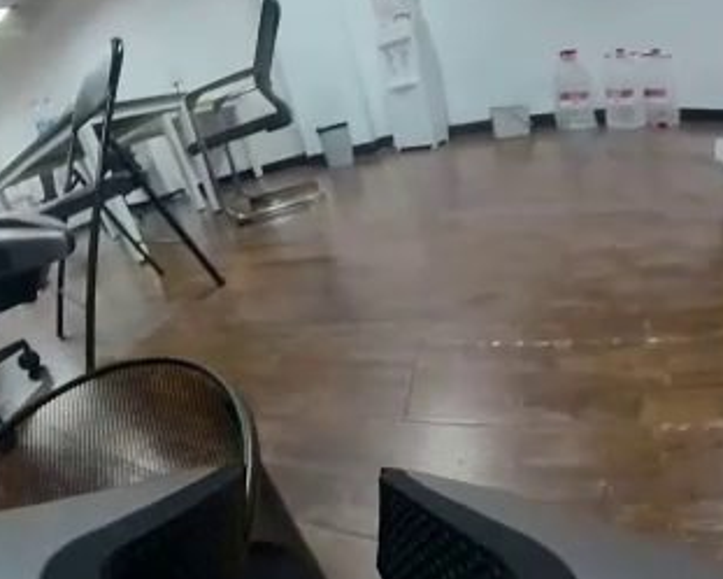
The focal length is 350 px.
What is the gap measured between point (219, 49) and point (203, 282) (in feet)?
7.84

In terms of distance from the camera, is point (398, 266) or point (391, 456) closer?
point (391, 456)

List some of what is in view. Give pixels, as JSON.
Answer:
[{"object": "mesh wall", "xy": [122, 433]}]

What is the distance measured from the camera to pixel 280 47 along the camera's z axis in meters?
2.22

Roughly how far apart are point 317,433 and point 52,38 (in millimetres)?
4638

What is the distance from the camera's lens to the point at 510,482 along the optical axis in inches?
13.61

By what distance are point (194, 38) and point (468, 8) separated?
2106mm

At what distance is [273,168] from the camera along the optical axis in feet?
9.77

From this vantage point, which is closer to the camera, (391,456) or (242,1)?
(391,456)

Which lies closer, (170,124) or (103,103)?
(103,103)

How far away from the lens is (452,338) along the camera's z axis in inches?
22.77

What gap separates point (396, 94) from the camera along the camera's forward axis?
2.13m

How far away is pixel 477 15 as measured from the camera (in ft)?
6.49

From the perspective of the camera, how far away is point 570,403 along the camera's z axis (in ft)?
1.35

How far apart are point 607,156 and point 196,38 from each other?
2974 mm

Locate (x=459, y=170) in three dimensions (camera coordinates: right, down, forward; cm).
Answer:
(43.6, -52.4, 150.9)

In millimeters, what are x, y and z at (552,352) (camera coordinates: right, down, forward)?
(286, 91, 493)

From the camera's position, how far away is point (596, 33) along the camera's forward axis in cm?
185.4
